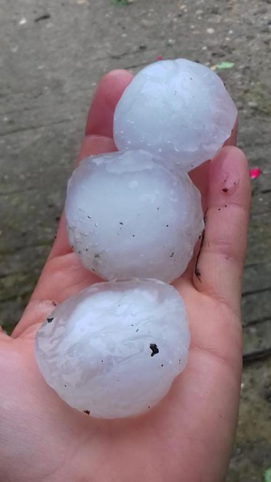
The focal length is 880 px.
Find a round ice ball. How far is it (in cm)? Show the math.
Pixel: (114, 346)
Opposite edges: (46, 379), (185, 313)
Apparent size = sqrt((185 - 46)^2 + (379 - 313)^2) = 154 px
True size: about 5.0 cm
Distance = focal length * true size / apparent size = 880 * 5.0 / 154 = 28.6 cm
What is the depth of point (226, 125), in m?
0.335
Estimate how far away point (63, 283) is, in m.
0.326
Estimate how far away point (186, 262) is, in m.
0.317
